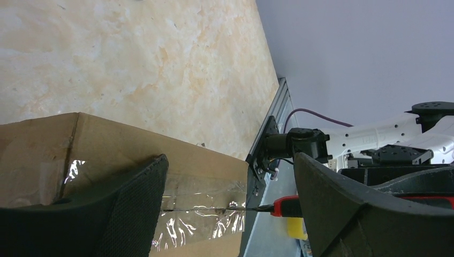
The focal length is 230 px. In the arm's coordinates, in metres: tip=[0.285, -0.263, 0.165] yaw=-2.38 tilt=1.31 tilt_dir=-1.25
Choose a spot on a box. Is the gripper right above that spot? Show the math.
Box: pixel (65, 151)
Where the gripper would land: (190, 160)
Offset right in the image ≈ -0.083 m
Offset up in the image ≈ -0.001 m
Image right, in the arm's axes = (cos(yaw), sin(yaw)) = (cos(-2.38), sin(-2.38)) = (-0.724, -0.690)
Image up, in the arm's axes = (-sin(yaw), cos(yaw)) = (0.690, -0.724)
Move = offset right × image right + offset up × image up = -0.083 × (-0.724, -0.690) + (-0.001) × (0.690, -0.724) = (0.059, 0.058) m
Target = tip + move = (0.285, -0.263) + (0.059, 0.058) = (0.344, -0.205) m
Distance to move = √(0.059² + 0.058²) = 0.083 m
Lined up (within 0.02 m)? 0.083 ≥ 0.02, so no
